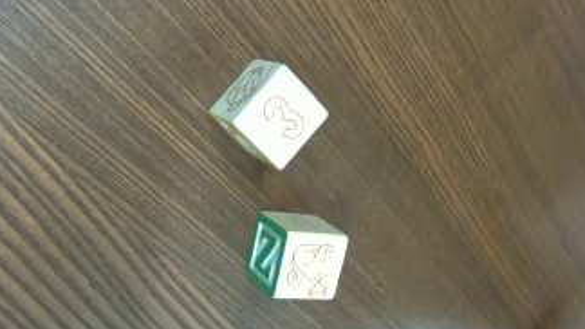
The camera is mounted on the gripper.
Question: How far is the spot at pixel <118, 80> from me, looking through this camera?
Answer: 0.224 m

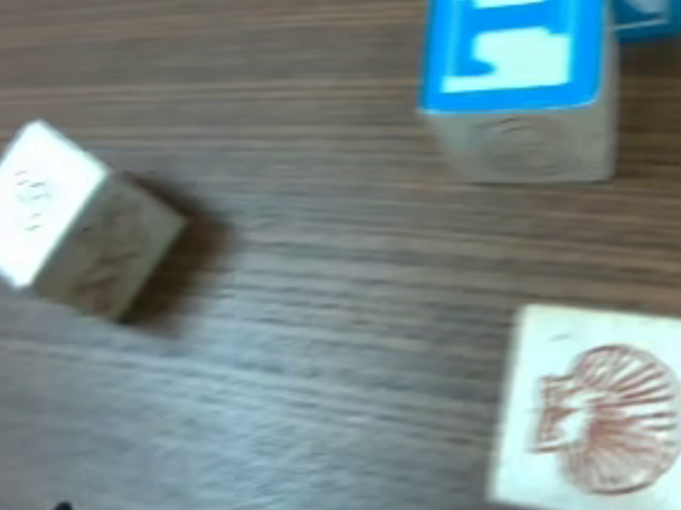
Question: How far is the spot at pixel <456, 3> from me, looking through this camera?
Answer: 0.139 m

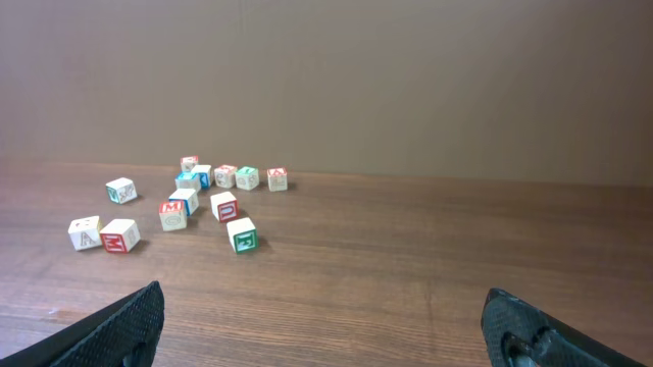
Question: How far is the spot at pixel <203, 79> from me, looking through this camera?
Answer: 0.590 m

